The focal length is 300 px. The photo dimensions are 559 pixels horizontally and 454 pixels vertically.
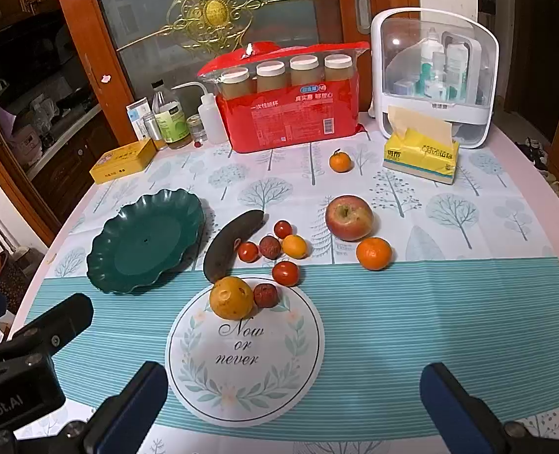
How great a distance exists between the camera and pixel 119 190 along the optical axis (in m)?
0.689

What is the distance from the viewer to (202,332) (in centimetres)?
36.2

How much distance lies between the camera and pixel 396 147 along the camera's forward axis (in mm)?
505

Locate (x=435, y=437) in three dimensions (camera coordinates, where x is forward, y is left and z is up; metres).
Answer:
(0.218, -0.159, -0.206)

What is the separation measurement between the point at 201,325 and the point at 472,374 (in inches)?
13.44

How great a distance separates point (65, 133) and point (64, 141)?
0.249ft

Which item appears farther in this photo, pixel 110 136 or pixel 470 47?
pixel 110 136

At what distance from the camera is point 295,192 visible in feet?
1.741

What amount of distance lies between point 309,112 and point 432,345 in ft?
1.607

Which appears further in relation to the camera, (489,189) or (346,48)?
(346,48)

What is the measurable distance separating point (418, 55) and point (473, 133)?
0.210m

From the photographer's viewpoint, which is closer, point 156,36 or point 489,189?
point 489,189

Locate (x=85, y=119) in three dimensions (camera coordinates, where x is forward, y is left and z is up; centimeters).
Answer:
(153.4, 121.2, 72.9)

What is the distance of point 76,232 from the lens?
605 millimetres

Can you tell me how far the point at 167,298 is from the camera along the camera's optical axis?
0.412 metres

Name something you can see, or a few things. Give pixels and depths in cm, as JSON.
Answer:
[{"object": "blackened banana", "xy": [232, 243], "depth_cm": 43.5}, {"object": "small tangerine", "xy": [341, 161], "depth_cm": 53.5}, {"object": "yellow-orange pear-like fruit", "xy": [232, 298], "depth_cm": 33.8}, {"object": "empty dark green scalloped plate", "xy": [145, 248], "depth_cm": 49.1}, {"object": "red apple", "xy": [348, 217], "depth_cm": 39.5}]

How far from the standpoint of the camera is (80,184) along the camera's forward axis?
1.475 metres

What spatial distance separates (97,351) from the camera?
0.365 m
